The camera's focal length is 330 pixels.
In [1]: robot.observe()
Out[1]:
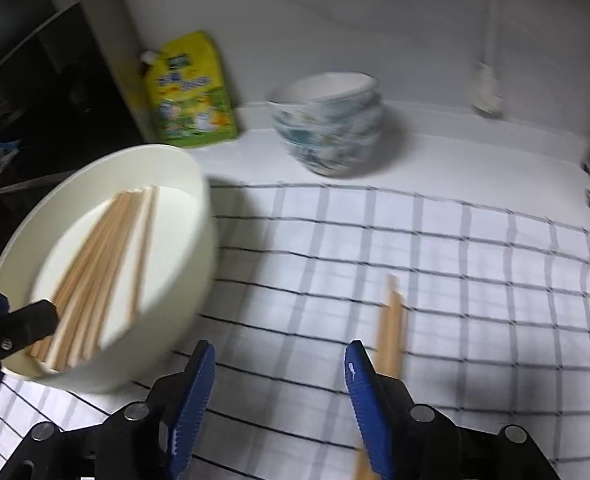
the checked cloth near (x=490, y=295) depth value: 24.5 centimeters
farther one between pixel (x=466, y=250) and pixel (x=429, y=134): Pixel (x=429, y=134)
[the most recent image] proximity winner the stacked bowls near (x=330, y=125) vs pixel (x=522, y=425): Pixel (x=522, y=425)
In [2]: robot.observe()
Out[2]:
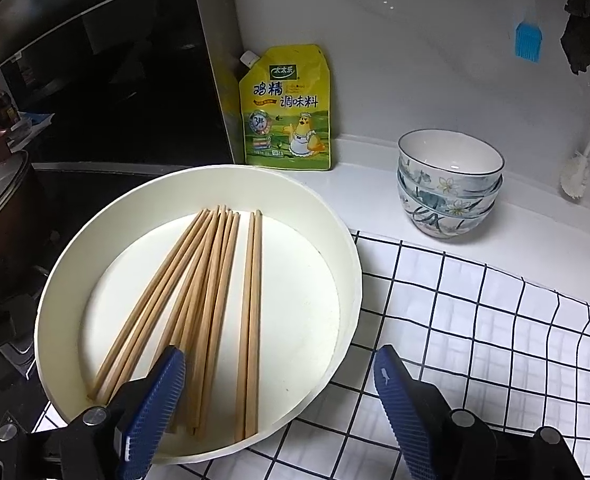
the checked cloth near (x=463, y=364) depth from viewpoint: 25.2 centimeters
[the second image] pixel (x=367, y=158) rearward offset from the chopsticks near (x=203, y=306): 15.7 centimeters
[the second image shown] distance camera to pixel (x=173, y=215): 36.0 centimeters
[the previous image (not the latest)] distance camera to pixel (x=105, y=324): 25.8 centimeters
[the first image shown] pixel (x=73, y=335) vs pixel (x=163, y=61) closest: Pixel (x=73, y=335)
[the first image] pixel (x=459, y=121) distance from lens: 37.9 centimeters
